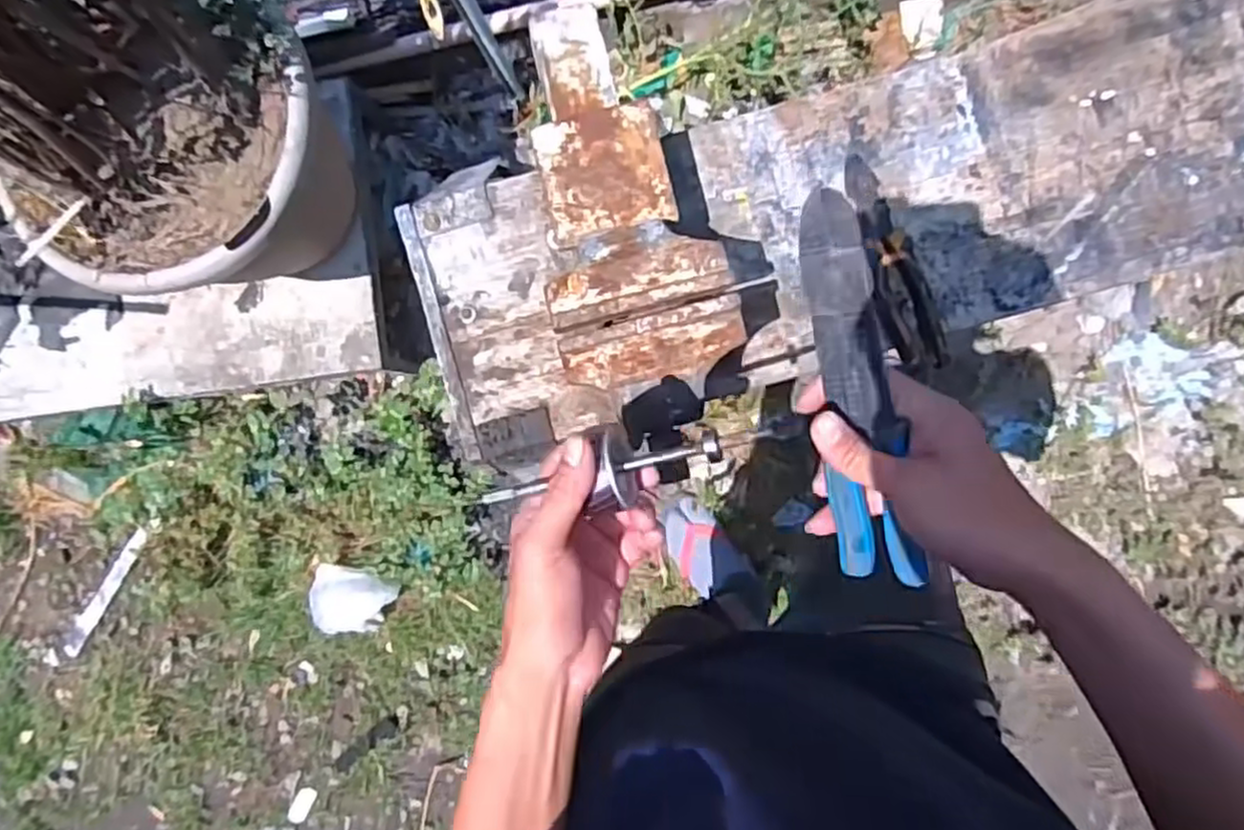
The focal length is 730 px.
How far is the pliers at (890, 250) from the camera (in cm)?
75.9
